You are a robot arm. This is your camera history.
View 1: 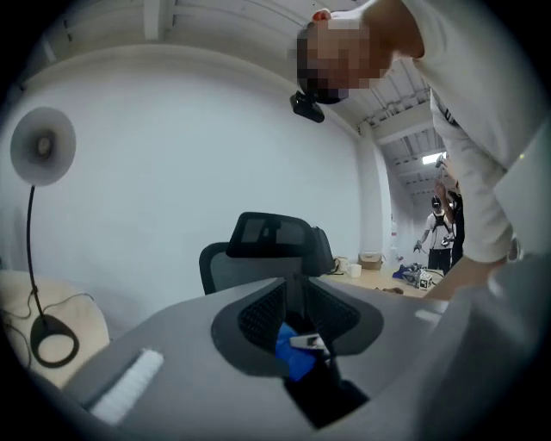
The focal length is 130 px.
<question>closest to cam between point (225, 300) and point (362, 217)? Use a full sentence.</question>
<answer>Of point (225, 300) and point (362, 217), the one in front from the camera's view is point (225, 300).</answer>
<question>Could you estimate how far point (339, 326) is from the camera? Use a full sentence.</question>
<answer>Point (339, 326) sits 2.6 inches from the camera.</answer>
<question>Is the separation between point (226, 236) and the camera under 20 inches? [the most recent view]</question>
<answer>nope</answer>
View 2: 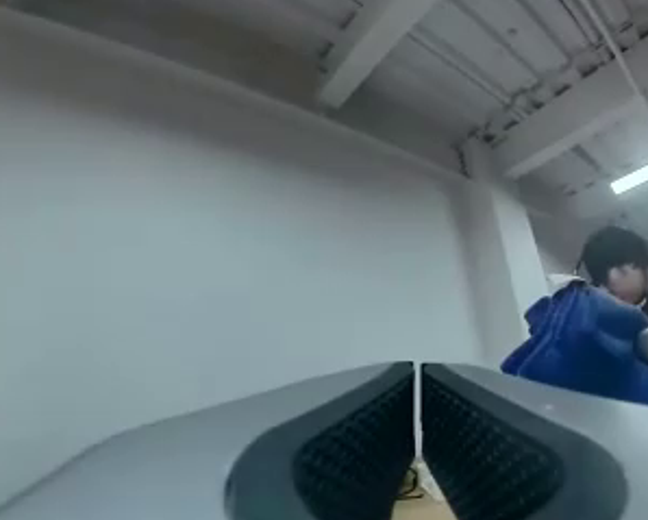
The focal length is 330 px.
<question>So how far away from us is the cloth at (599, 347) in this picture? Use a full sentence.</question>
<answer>From the lens, the cloth at (599, 347) is about 6.7 inches away.</answer>
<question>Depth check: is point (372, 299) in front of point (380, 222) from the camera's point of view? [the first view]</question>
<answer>yep</answer>
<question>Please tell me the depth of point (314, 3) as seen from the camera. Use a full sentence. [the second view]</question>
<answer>From the lens, point (314, 3) is about 71.2 inches away.</answer>
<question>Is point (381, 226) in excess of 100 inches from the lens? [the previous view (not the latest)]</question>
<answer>nope</answer>
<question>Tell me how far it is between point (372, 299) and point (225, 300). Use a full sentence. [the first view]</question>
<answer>The real-world distance between point (372, 299) and point (225, 300) is approximately 3.6 inches.</answer>
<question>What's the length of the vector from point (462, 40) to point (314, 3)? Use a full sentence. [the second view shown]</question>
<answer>From point (462, 40) to point (314, 3) it is 43.7 inches.</answer>
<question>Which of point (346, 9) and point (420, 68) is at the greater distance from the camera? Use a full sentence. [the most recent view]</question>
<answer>Looking at point (346, 9) and point (420, 68), the one further back is point (420, 68).</answer>
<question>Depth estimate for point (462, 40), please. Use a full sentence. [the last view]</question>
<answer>From the lens, point (462, 40) is about 76.0 inches away.</answer>
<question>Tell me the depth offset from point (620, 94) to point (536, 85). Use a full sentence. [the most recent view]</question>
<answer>The distance from the camera to point (536, 85) exceeds that to point (620, 94) by 19.1 inches.</answer>
